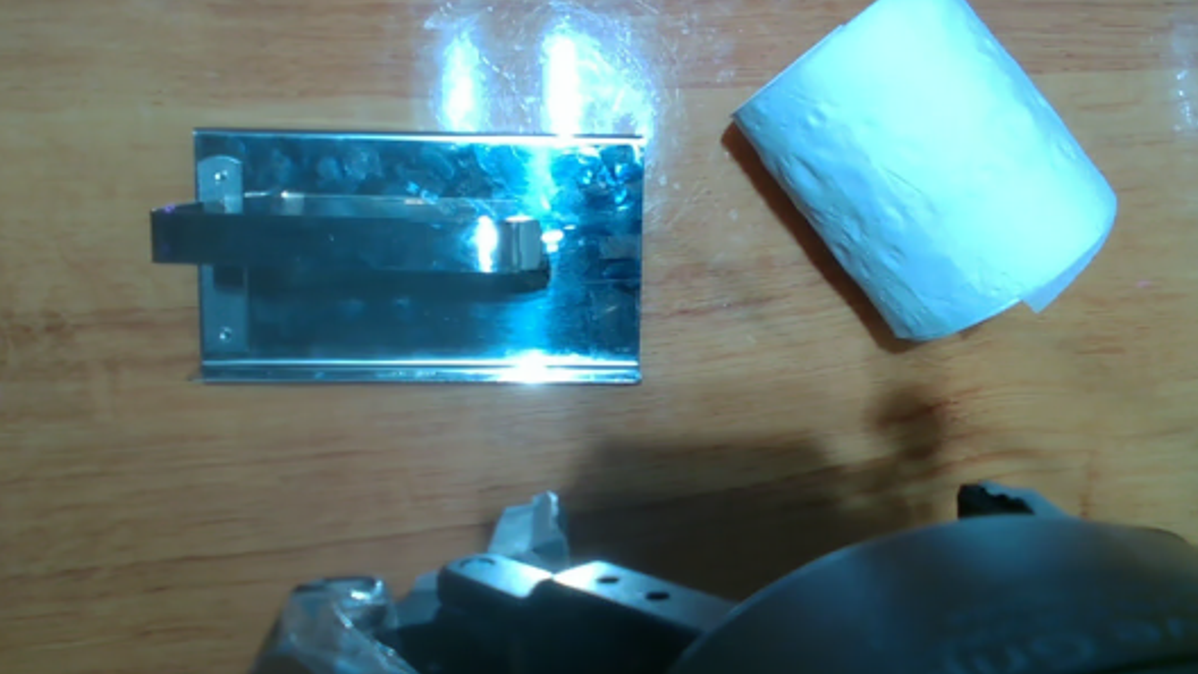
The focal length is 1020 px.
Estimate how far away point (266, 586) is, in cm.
43.0
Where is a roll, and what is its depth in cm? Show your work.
Location: (933, 150)
Edge pixels: (828, 34), (1042, 308)
Apparent size = √((1042 - 828)² + (308 - 34)²) = 348 px
Physical size ≈ 11.7 cm
Depth = focal length × physical size / apparent size = 1020 × 11.7 / 348 = 34.3 cm
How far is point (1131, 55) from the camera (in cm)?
42.2
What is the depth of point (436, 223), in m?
0.342
